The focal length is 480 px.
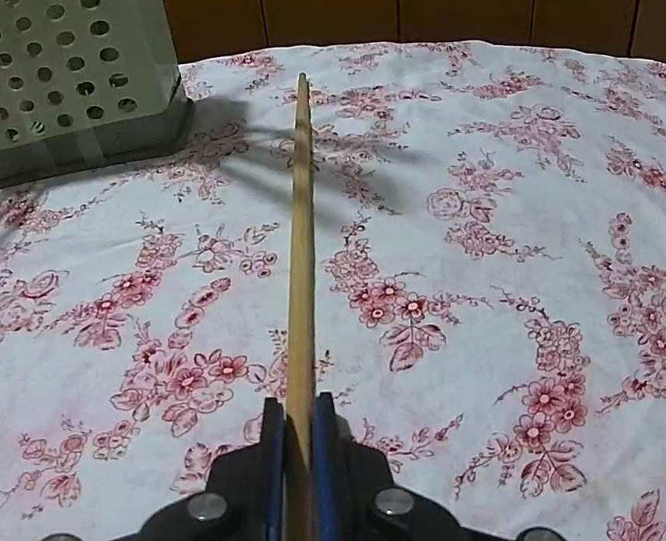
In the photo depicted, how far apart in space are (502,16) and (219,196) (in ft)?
4.43

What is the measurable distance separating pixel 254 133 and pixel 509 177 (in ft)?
0.41

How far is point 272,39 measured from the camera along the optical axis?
1.25 metres

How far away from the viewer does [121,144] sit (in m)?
0.22

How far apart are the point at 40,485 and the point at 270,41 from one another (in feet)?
4.45

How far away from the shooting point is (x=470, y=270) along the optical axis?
0.542ft

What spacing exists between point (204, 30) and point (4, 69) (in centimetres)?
120.6

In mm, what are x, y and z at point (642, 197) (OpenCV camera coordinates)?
(148, -36, 193)

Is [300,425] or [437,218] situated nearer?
[300,425]

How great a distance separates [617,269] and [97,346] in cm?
19.3

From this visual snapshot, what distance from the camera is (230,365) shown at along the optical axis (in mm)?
143

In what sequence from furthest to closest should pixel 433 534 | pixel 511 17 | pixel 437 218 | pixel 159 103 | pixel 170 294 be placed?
pixel 511 17, pixel 159 103, pixel 437 218, pixel 170 294, pixel 433 534

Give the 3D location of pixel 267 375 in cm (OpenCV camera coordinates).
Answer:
(-1.9, 3.1, 14.0)

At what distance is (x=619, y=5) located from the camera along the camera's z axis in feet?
3.73

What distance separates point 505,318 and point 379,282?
1.75 inches

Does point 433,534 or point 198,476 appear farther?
point 198,476

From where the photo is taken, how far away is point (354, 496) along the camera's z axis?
78 mm

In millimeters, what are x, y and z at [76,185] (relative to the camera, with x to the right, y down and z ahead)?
(-131, -46, 220)

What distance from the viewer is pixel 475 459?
0.389ft

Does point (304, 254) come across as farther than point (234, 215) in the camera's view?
No

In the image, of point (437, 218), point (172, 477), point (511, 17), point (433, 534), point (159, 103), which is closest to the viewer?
point (433, 534)

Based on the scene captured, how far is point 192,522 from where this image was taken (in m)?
0.07

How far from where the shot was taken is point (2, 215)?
0.692 feet
